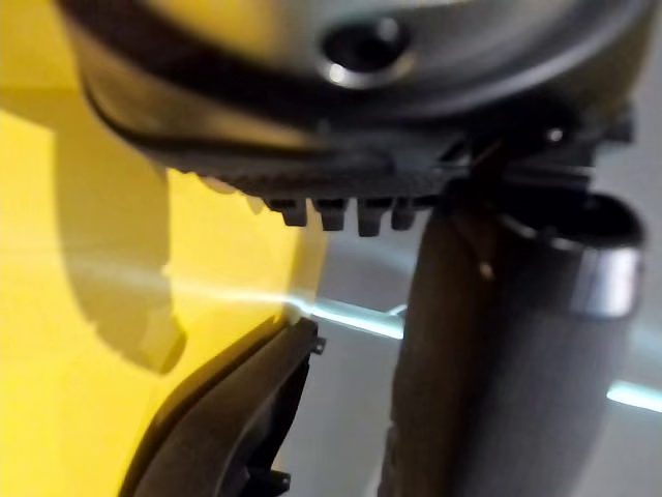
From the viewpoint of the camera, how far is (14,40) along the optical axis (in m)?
0.06

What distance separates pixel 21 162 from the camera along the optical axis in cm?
6.7

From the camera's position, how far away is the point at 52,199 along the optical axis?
7.6 centimetres

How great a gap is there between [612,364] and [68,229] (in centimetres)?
12.2

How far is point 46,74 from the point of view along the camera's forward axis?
0.219 ft

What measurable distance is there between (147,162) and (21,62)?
3.8cm

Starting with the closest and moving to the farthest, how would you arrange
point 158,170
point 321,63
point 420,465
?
point 321,63
point 420,465
point 158,170

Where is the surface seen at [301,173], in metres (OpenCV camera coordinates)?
(-0.008, -0.018, 0.061)

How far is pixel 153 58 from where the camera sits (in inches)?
1.66

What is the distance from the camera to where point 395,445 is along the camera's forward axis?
0.08 m

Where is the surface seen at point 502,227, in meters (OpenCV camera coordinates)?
(0.023, -0.005, 0.046)

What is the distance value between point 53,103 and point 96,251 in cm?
4.1

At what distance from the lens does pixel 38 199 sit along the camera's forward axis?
0.240 ft

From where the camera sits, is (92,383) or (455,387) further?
(92,383)

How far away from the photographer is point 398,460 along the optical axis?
0.257 ft

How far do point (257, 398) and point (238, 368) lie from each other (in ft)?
0.09

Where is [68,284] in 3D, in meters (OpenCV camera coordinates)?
(-0.078, 0.006, 0.088)

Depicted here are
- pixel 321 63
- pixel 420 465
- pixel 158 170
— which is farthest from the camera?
pixel 158 170

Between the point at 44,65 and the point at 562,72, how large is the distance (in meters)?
0.10

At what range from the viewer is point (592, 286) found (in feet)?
0.14

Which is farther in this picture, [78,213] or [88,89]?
[78,213]

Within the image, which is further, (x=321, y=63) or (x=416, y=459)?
(x=416, y=459)

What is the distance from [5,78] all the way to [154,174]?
4.3 cm
